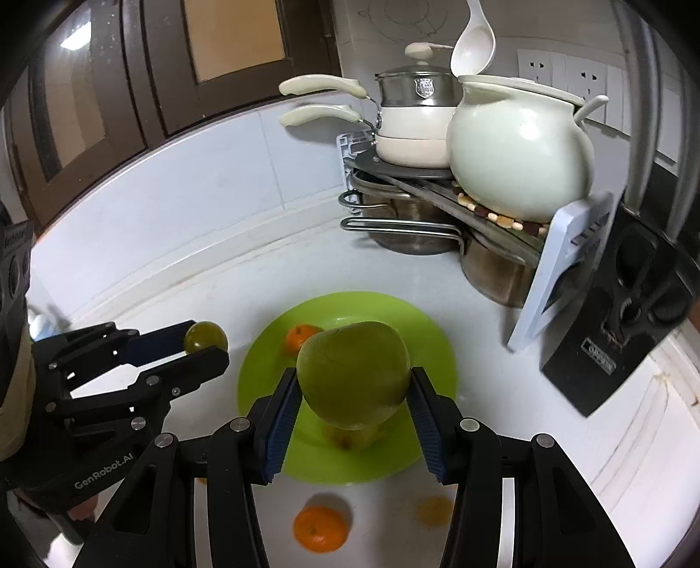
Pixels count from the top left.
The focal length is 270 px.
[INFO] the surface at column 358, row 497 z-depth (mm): 181
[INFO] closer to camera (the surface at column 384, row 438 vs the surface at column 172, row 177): surface at column 384, row 438
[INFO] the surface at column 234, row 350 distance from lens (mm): 314
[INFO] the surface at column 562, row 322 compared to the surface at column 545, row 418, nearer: surface at column 545, row 418
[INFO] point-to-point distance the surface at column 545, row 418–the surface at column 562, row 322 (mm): 141
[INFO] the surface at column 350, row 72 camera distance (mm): 377
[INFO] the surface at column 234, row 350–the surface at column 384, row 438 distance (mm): 214
